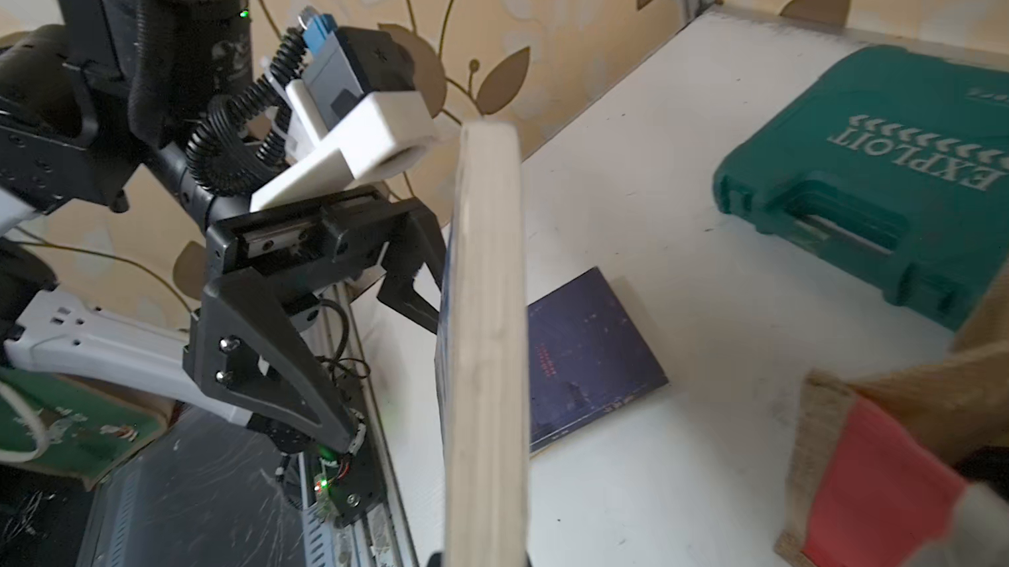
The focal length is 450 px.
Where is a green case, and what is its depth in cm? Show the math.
Pixel: (908, 168)
Opposite edges: (843, 268), (954, 64)
Apparent size = sqrt((954 - 843)^2 + (268 - 64)^2) = 232 px
True size: about 19.0 cm
Distance from the camera = focal length * true size / apparent size = 450 * 19.0 / 232 = 36.9 cm
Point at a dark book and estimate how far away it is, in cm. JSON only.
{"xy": [594, 367], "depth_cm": 42.3}
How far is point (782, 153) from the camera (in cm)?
41.1
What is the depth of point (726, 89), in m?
0.56
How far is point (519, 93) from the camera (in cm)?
71.9
